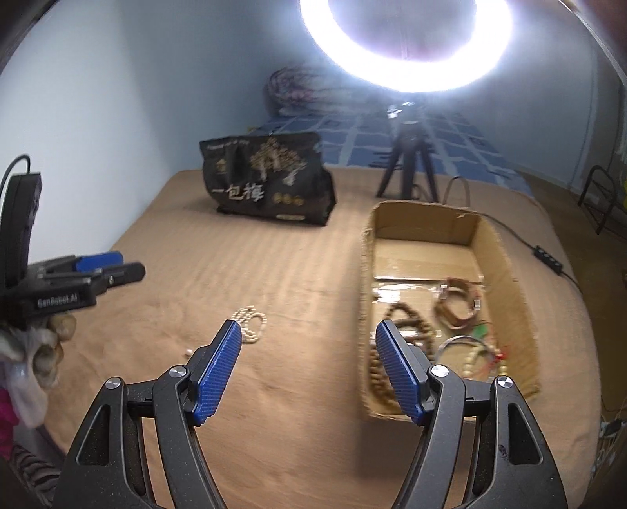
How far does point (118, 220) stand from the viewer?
45.1cm

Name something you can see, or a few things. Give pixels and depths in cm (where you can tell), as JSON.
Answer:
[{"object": "leather bracelet", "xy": [459, 302]}, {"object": "tripod", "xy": [408, 172], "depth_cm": 29.8}, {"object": "cardboard box", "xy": [506, 274], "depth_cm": 21.1}]

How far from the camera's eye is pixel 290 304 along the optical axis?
0.287 meters

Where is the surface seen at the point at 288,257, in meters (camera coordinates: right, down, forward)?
(-0.029, -0.004, 0.342)

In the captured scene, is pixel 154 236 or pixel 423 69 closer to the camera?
pixel 423 69

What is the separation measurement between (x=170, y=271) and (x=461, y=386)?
1.326 ft

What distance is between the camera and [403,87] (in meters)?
0.228

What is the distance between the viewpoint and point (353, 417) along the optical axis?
0.617ft

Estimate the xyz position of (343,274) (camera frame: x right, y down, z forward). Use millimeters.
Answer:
(44, 18, 310)

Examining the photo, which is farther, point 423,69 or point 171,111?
point 171,111

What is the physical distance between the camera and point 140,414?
5.6 cm

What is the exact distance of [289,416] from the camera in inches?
7.69

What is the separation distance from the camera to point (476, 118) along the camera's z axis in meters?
1.045

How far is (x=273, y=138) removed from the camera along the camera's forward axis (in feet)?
1.032

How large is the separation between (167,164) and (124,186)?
160 millimetres

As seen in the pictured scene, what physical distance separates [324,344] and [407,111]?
310 millimetres

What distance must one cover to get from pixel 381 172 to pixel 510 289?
37.2cm

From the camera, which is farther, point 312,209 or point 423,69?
point 312,209
